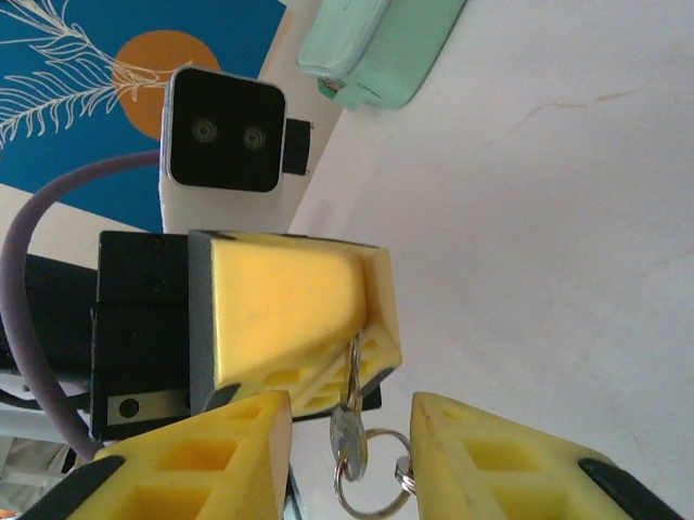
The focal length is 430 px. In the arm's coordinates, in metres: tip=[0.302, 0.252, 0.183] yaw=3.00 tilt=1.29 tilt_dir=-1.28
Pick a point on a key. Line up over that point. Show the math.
Key: pixel (347, 433)
Going straight down, the gripper lands: right of the picture
Error right in the picture ≈ -0.009 m
Error up in the picture ≈ -0.002 m
Picture right, in the arm's axes = (cos(yaw), sin(yaw)) = (cos(3.00), sin(3.00)) = (-0.990, 0.141)
Picture up, in the arm's axes = (-sin(yaw), cos(yaw)) = (-0.141, -0.990)
Move = error right · picture right + error up · picture up = -0.009 · (-0.990, 0.141) + (-0.002) · (-0.141, -0.990) = (0.009, 0.001) m
New position = tip + move = (0.302, 0.252) + (0.009, 0.001) = (0.311, 0.253) m
Distance to move = √(0.009² + 0.001²) = 0.009 m
Lined up to begin with (within 0.02 m)? 0.009 < 0.02, so yes
